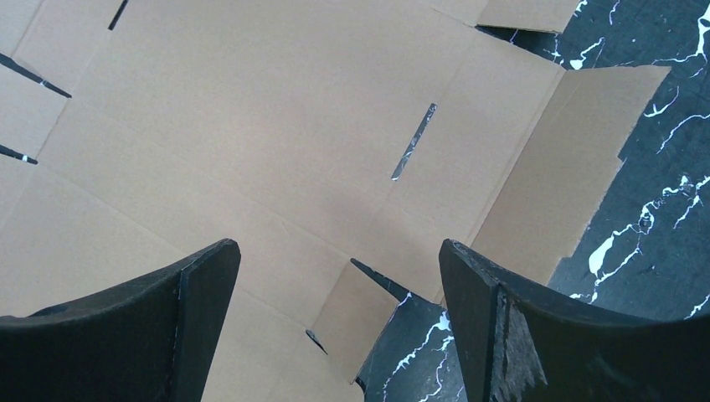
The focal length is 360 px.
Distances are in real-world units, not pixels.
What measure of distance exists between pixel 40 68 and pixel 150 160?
5.00 inches

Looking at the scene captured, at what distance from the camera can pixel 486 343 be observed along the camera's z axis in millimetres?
99

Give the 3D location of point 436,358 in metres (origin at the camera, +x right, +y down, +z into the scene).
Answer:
(0.053, 0.101, 0.239)

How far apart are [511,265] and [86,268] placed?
30.9 cm

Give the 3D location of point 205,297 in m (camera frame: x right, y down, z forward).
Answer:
(-0.048, 0.030, 0.116)

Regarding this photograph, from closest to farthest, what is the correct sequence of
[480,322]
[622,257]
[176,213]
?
[480,322] < [622,257] < [176,213]

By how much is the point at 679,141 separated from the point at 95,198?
1.348ft

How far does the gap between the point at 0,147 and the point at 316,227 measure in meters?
0.267

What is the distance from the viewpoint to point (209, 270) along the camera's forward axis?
0.120m

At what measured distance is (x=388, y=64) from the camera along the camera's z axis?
25.6 centimetres

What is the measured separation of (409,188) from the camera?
0.813ft

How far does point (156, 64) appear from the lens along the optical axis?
0.910 feet

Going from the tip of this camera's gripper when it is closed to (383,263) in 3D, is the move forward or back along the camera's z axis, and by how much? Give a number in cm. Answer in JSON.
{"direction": "forward", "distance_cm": 9.7}

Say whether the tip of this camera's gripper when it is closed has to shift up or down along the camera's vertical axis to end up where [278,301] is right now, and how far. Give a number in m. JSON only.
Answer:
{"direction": "down", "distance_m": 0.050}

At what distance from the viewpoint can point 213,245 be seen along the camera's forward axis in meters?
0.131

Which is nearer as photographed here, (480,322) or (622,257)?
(480,322)

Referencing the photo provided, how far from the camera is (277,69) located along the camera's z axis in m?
0.265

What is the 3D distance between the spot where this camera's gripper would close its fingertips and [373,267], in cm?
10.3

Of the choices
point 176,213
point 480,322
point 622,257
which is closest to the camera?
point 480,322

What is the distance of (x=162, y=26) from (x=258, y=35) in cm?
7.9

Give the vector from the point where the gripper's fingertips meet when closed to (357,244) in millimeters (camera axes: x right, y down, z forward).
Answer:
(9, 10, 100)

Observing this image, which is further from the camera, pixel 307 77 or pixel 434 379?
pixel 307 77

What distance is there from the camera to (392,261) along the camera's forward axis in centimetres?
24.6

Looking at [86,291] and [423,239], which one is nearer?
[423,239]

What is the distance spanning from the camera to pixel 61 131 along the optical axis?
28.3 centimetres

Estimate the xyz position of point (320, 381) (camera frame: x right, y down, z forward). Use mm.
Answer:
(-24, 120, 246)

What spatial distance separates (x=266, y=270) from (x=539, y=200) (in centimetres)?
19.1
